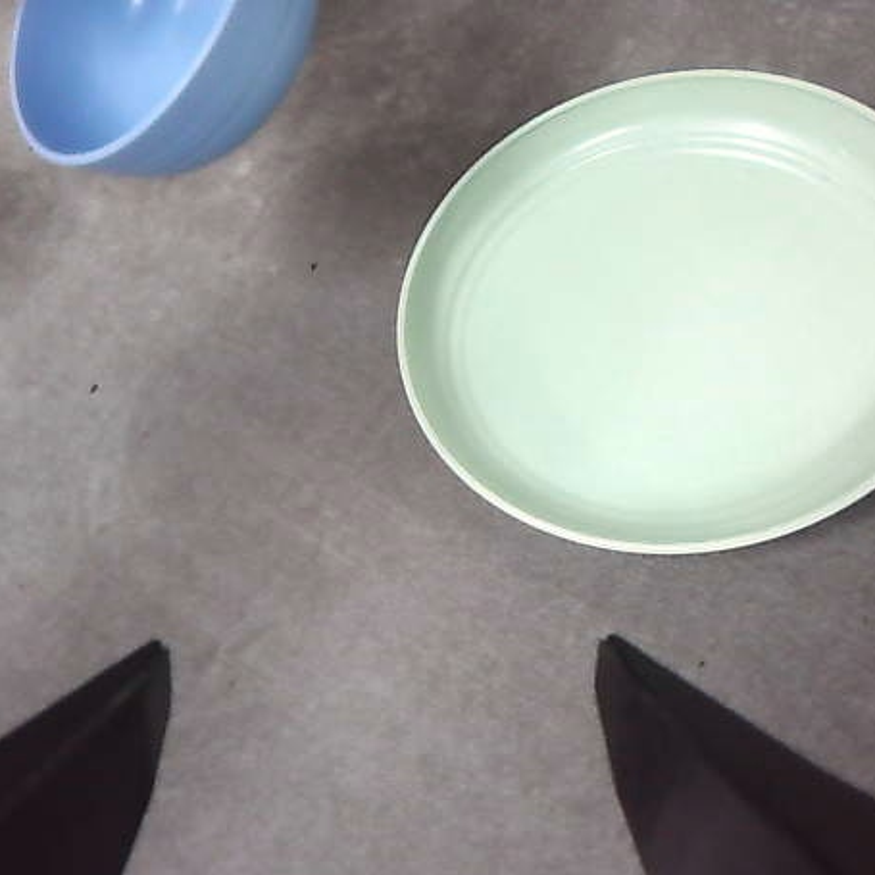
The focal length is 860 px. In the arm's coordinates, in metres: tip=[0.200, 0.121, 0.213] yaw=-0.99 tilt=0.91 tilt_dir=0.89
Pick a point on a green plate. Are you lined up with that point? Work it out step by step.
Green plate: at (695, 310)
Where the gripper would land if lowered straight down: (589, 805)
Offset right in the image ≈ 0.059 m
Offset up in the image ≈ 0.176 m
Image right, in the arm's axes = (cos(yaw), sin(yaw)) = (cos(-0.99), sin(-0.99)) = (0.549, -0.836)
Image up, in the arm's axes = (-sin(yaw), cos(yaw)) = (0.836, 0.549)
Move = offset right × image right + offset up × image up = 0.059 × (0.549, -0.836) + 0.176 × (0.836, 0.549) = (0.180, 0.047) m
Target = tip + move = (0.200, 0.121) + (0.180, 0.047) = (0.380, 0.168) m
Distance to move = √(0.180² + 0.047²) = 0.186 m
Lined up (within 0.02 m)? 0.186 ≥ 0.02, so no
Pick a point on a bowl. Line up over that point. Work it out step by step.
Bowl: at (152, 75)
Where the gripper would land if lowered straight down: (589, 805)
Offset right in the image ≈ -0.133 m
Offset up in the image ≈ 0.273 m
Image right, in the arm's axes = (cos(yaw), sin(yaw)) = (cos(-0.99), sin(-0.99)) = (0.549, -0.836)
Image up, in the arm's axes = (-sin(yaw), cos(yaw)) = (0.836, 0.549)
Move = offset right × image right + offset up × image up = -0.133 × (0.549, -0.836) + 0.273 × (0.836, 0.549) = (0.155, 0.261) m
Target = tip + move = (0.200, 0.121) + (0.155, 0.261) = (0.355, 0.382) m
Distance to move = √(0.155² + 0.261²) = 0.304 m
Lined up before the move (within 0.02 m)? 0.304 ≥ 0.02, so no
